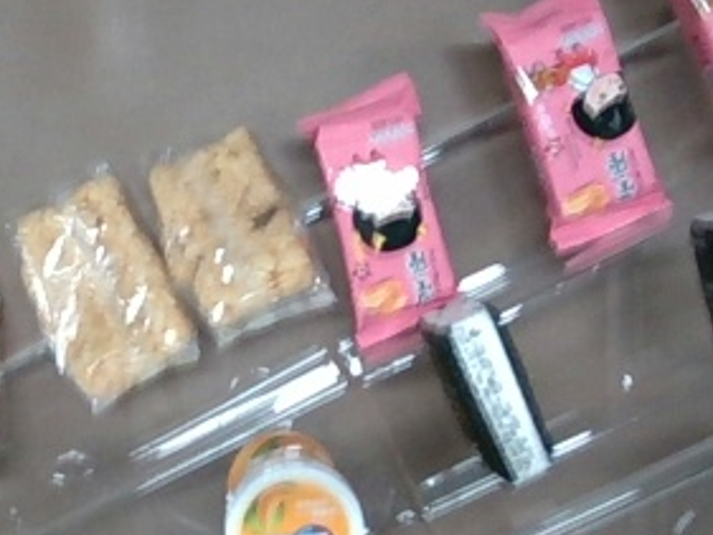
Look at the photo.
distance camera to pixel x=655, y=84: 0.570 meters
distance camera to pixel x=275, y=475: 0.377 meters
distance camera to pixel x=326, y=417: 0.548 meters
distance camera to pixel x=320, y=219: 0.540 meters
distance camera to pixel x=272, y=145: 0.546 meters
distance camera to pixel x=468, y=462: 0.558 meters
